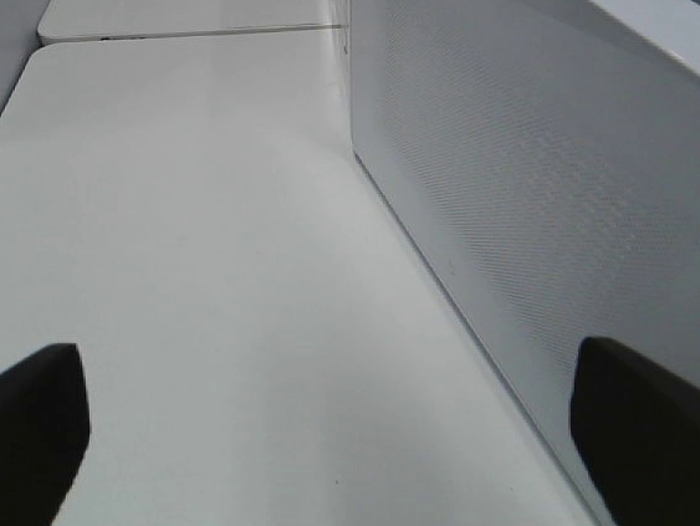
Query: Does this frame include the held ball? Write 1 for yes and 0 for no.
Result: 0
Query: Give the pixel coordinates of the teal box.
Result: Not visible
